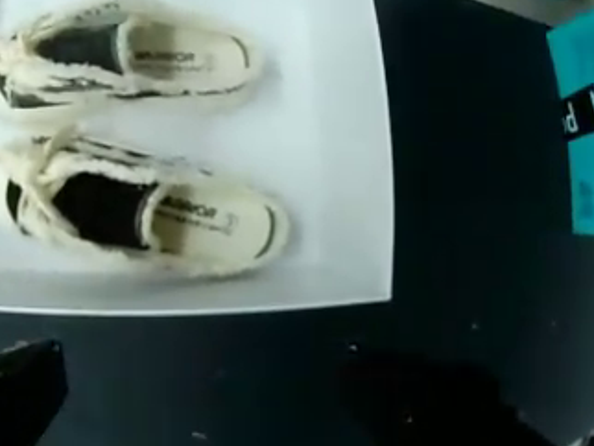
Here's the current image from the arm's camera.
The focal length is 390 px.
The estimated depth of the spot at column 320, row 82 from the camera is 332 millimeters.
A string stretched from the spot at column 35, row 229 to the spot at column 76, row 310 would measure 88 millimeters.
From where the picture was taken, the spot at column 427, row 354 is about 399 millimeters away.
